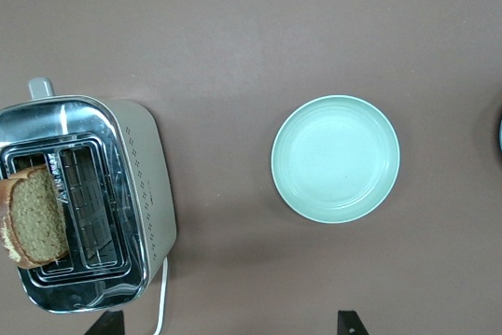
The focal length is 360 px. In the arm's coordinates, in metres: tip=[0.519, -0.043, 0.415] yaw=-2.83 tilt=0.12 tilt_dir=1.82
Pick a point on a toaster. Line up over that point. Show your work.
Toaster: pixel (99, 146)
Where the gripper would land: (250, 166)
Error right in the image: about -0.160 m
Error up in the image: about 0.056 m
Image right, in the arm's axes = (cos(yaw), sin(yaw)) = (cos(-2.83), sin(-2.83)) = (-0.952, -0.307)
Image up, in the arm's axes = (-sin(yaw), cos(yaw)) = (0.307, -0.952)
Move = error right * image right + error up * image up = -0.160 * (-0.952, -0.307) + 0.056 * (0.307, -0.952) = (0.170, -0.004) m
New position = tip + move = (0.519, -0.043) + (0.170, -0.004) = (0.689, -0.047) m
Distance to move = sqrt(0.170^2 + (-0.004)^2) = 0.170 m
Lined up already (within 0.02 m)? 0.170 >= 0.02, so no
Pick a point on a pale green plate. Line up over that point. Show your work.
Pale green plate: pixel (336, 148)
Where the gripper would land: (250, 166)
Error right in the image: about 0.137 m
Error up in the image: about 0.026 m
Image right, in the arm's axes = (cos(yaw), sin(yaw)) = (cos(-2.83), sin(-2.83)) = (-0.952, -0.307)
Image up, in the arm's axes = (-sin(yaw), cos(yaw)) = (0.307, -0.952)
Move = error right * image right + error up * image up = 0.137 * (-0.952, -0.307) + 0.026 * (0.307, -0.952) = (-0.122, -0.067) m
New position = tip + move = (0.519, -0.043) + (-0.122, -0.067) = (0.397, -0.110) m
Distance to move = sqrt((-0.122)^2 + (-0.067)^2) = 0.139 m
Lined up already (within 0.02 m)? 0.139 >= 0.02, so no
